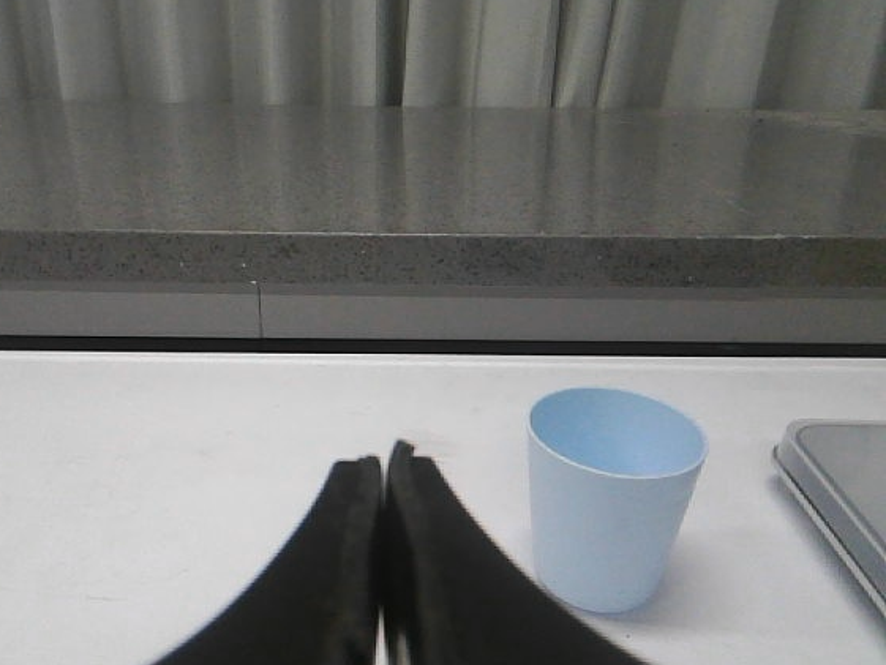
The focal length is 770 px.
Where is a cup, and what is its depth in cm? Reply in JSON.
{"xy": [611, 493], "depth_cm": 31.7}
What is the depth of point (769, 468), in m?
0.458
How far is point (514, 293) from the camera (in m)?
0.577
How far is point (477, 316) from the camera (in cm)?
58.8
